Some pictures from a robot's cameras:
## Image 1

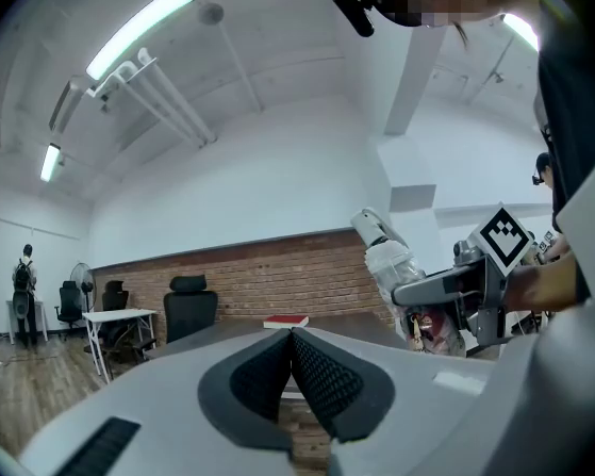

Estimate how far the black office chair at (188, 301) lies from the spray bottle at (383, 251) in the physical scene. 1.64m or so.
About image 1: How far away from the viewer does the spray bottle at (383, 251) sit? Approximately 0.23m.
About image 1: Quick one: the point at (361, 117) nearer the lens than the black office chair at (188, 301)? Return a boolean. False
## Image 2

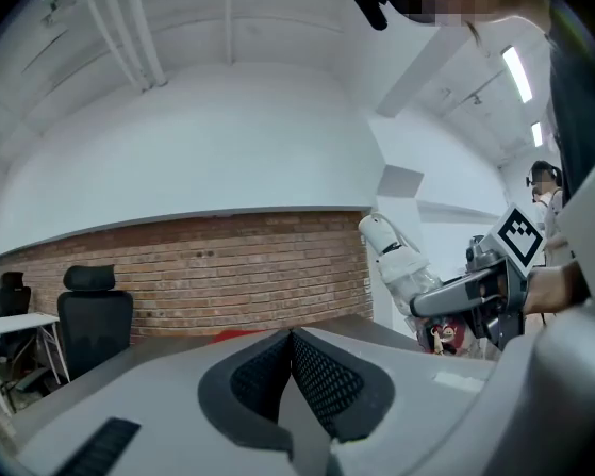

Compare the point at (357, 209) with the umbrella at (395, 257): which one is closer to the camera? The closer one is the umbrella at (395, 257).
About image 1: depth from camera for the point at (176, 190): The point at (176, 190) sits about 1.75m away.
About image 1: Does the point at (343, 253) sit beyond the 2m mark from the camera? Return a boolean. False
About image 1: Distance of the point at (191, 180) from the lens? Depth: 1.73m.
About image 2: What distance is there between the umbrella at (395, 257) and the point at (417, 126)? About 1.97m, straight-line.
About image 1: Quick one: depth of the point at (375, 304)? Somewhere near 1.26m.
